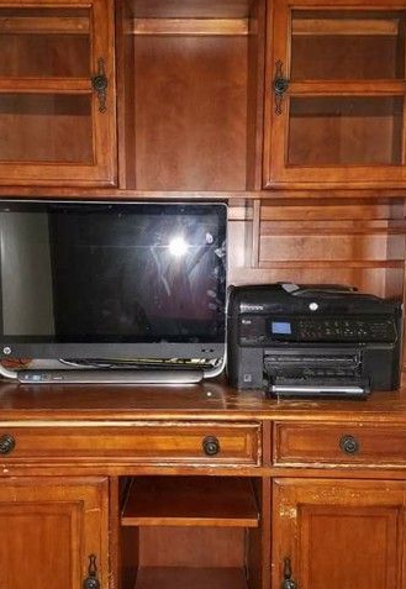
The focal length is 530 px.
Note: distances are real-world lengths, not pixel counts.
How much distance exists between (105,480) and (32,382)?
430 millimetres

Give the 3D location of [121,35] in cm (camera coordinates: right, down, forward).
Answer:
(-24, -76, 159)

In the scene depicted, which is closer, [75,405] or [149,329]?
[75,405]

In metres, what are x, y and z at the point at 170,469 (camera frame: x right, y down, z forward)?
(-0.09, 0.47, 1.41)

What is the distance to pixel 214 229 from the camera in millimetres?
1708

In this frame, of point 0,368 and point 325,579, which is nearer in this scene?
point 325,579

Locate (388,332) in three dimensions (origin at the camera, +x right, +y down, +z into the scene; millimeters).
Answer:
(542, 113, 1571)

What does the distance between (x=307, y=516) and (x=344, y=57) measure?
1.32 metres

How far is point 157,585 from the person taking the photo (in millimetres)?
1823

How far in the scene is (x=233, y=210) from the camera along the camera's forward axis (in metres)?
1.92

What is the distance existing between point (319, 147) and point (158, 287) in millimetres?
650

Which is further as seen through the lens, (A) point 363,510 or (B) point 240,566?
(B) point 240,566

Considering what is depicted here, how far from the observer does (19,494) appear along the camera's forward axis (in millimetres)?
1393

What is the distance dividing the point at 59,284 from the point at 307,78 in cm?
96

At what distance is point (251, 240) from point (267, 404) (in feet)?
2.17

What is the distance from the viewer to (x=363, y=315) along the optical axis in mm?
1580

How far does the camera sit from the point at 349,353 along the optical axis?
1.58m

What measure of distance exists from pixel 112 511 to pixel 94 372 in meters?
0.44

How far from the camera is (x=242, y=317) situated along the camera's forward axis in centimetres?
159

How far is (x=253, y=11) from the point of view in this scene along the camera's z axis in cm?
174

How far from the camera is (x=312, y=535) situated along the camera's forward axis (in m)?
1.41
